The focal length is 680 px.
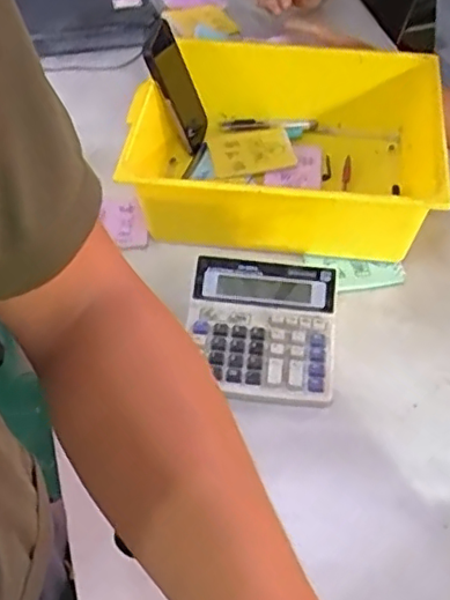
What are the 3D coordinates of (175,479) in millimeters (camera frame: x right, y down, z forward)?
(-20, 73, 274)

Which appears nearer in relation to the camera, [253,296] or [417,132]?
[253,296]

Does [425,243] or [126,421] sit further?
[425,243]

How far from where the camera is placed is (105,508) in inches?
12.24

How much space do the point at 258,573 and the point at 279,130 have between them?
0.76m

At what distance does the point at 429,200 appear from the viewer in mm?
703

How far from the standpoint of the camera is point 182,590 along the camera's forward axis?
0.26m

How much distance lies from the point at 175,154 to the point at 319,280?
0.998 ft

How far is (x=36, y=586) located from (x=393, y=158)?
2.142 ft

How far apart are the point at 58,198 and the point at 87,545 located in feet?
1.28

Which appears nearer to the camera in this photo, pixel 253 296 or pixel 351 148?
pixel 253 296

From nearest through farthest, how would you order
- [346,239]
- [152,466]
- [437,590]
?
[152,466], [437,590], [346,239]

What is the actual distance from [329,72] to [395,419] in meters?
0.47

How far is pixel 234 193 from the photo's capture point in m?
0.73

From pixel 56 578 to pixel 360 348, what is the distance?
1.271 feet

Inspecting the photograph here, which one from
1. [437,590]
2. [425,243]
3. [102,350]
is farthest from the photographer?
[425,243]

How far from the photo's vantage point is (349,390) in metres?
0.70

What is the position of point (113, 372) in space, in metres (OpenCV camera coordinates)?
(-0.052, 0.034, 0.316)

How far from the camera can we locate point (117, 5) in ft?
3.46

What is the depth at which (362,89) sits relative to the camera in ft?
2.88

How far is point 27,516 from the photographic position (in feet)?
1.72

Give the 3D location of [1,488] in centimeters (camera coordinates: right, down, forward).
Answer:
(-16.7, 14.1, 49.7)

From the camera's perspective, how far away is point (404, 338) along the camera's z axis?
758 mm
